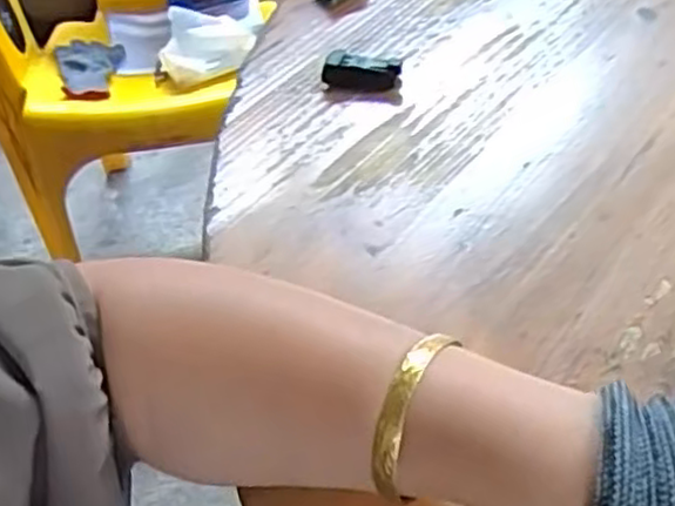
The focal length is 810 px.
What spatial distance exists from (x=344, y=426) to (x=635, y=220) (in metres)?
0.202

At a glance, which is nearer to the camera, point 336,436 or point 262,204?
point 336,436

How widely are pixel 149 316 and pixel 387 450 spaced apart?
98mm

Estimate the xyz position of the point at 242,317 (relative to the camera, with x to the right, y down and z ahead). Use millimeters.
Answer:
(-32, 22, 278)

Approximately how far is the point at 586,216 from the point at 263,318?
189mm

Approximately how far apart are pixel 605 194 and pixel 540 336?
3.91 inches

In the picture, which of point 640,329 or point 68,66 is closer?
point 640,329

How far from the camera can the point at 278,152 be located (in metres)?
0.447

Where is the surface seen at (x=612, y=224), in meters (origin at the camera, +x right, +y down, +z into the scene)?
(0.133, -0.014, 0.382)

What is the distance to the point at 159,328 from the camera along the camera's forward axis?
0.284 m

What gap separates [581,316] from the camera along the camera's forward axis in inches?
13.57

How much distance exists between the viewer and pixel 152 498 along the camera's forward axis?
119.5cm

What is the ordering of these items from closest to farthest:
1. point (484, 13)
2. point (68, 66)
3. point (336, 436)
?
point (336, 436) → point (484, 13) → point (68, 66)

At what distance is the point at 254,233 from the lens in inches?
15.68

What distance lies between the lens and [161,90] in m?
1.355

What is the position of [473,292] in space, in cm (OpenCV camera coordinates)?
(6.2, 1.8, 36.3)

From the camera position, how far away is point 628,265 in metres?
0.361

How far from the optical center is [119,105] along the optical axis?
1.301 meters

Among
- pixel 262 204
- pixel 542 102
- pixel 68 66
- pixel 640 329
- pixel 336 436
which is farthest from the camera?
pixel 68 66

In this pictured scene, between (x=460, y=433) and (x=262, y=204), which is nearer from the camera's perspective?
(x=460, y=433)

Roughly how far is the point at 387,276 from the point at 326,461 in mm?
124

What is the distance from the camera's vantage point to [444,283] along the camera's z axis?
1.209 ft

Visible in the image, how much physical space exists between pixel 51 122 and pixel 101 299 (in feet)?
3.526
